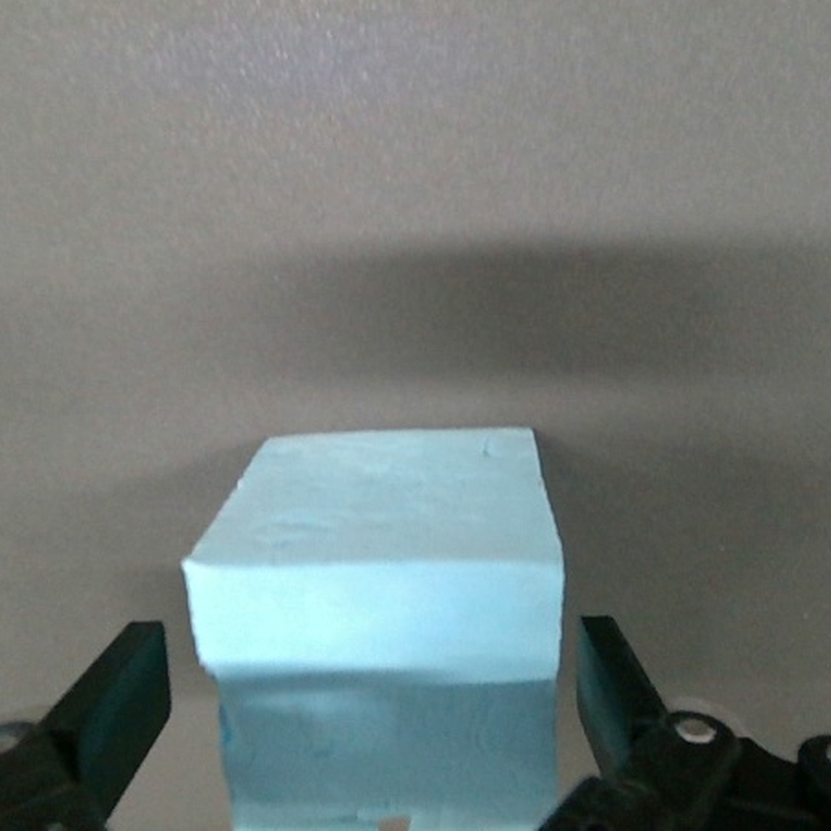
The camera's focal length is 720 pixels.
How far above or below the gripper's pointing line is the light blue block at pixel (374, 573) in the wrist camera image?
Up by 4 cm.
